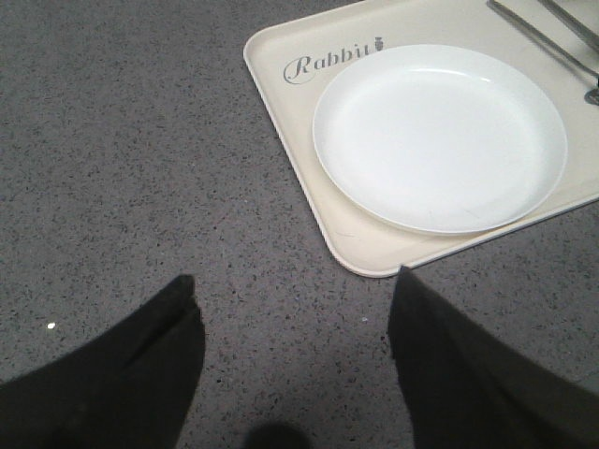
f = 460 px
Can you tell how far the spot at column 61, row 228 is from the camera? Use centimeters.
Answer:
Around 33.8 cm.
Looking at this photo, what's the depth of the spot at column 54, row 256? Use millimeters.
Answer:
Maybe 326 mm.
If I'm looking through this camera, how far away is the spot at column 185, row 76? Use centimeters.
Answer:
42.0 cm, roughly.
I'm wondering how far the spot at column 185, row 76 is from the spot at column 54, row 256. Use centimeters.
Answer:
19.3 cm
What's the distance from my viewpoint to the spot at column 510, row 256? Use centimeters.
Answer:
I'd say 30.6 cm.
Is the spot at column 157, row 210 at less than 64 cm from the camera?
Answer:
Yes
